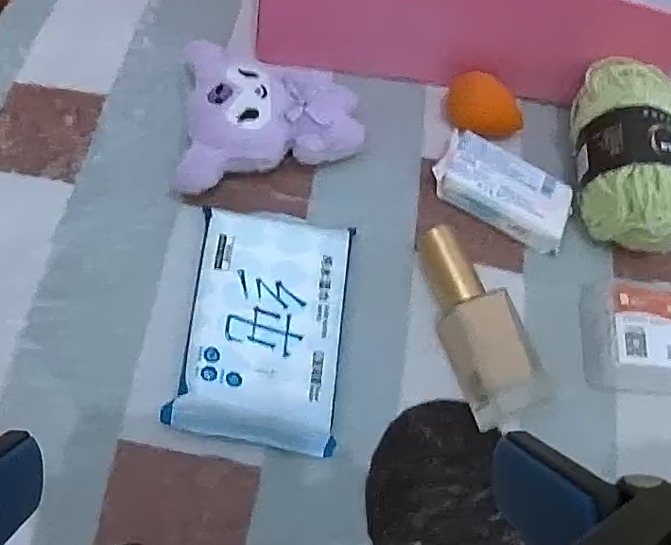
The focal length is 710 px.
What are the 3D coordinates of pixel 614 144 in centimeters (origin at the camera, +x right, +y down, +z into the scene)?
(16.5, -7.4, 38.9)

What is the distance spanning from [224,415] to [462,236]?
17.2cm

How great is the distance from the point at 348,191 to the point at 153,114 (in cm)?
12.5

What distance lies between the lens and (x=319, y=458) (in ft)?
1.10

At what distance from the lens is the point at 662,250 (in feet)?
1.31

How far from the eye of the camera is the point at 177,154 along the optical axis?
39.7cm

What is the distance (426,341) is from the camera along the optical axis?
374mm

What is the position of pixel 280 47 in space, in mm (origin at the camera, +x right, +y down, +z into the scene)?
(-33, -140, 424)

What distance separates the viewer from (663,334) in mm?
368

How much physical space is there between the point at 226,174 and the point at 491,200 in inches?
5.98

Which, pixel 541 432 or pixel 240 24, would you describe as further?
pixel 240 24

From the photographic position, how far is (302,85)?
15.78 inches

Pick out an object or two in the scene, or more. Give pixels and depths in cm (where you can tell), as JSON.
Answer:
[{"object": "clear card case", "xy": [653, 334]}, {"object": "blue wipes pack", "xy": [262, 327], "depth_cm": 35.8}, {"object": "checked rug", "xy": [25, 279], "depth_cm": 34.6}, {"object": "purple plush toy", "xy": [262, 125], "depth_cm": 37.4}, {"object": "green yarn ball", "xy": [631, 154], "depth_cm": 38.0}, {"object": "white soap packet", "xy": [503, 188], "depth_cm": 40.3}]

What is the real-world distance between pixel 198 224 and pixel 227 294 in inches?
1.77

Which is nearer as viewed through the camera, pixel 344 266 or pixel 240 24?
pixel 344 266

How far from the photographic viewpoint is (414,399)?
0.36m

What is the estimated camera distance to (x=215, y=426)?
1.083 ft

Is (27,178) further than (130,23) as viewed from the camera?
No
